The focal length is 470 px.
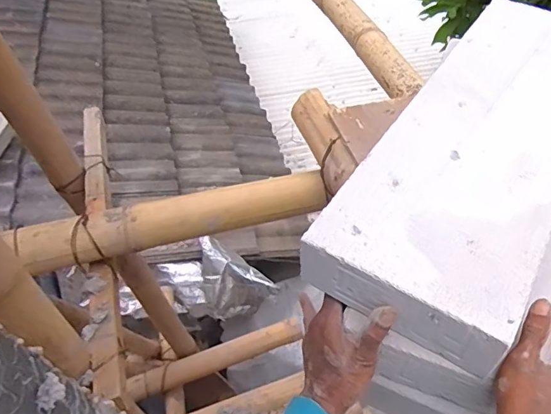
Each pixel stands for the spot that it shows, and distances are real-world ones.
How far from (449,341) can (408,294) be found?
6.1 cm

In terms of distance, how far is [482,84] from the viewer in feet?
1.885

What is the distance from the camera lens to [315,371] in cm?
45.6

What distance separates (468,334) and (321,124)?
59.1 cm

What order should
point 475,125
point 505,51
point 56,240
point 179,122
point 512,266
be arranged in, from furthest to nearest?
1. point 179,122
2. point 56,240
3. point 505,51
4. point 475,125
5. point 512,266

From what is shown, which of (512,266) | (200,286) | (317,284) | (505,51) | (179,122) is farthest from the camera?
(179,122)

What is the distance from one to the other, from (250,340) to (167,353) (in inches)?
12.98

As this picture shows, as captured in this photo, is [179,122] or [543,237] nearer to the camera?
[543,237]

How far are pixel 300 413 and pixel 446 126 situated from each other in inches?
13.52

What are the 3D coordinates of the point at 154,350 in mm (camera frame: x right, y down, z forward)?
(-444, 535, 1825)

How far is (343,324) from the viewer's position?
1.494ft

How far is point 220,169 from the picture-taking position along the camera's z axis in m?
2.384

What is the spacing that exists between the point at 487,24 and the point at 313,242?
48.9cm

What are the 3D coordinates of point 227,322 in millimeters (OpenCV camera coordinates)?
(-199, 498, 2081)

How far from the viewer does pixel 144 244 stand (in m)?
0.862

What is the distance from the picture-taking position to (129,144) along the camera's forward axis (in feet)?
7.523

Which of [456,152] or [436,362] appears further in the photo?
[456,152]

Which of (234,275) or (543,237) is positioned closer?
(543,237)

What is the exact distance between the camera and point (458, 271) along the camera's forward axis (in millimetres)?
400

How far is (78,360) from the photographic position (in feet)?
2.322

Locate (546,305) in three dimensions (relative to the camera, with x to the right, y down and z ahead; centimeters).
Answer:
(25.2, 9.2, 41.2)

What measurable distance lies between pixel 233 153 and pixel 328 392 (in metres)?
2.127

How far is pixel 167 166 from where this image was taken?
2290mm
